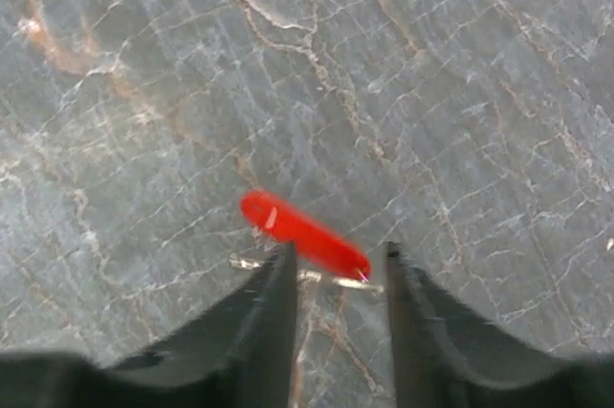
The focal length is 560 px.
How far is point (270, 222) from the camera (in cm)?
19.5
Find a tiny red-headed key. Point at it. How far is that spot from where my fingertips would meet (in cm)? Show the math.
Where the fingertips would meet: pixel (341, 254), depth ≈ 15.0 cm
Tiny red-headed key: pixel (272, 214), depth ≈ 19.6 cm
Forward = object depth - fingertip depth = 19.6 - 15.0 = 4.6 cm
Right of the fingertips ≈ -2.5 cm
Down from the fingertips ≈ -0.9 cm
Distance = sqrt(forward^2 + right^2 + down^2) = sqrt(4.6^2 + (-2.5)^2 + (-0.9)^2) = 5.3 cm
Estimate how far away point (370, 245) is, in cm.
20.4
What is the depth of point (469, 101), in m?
0.225
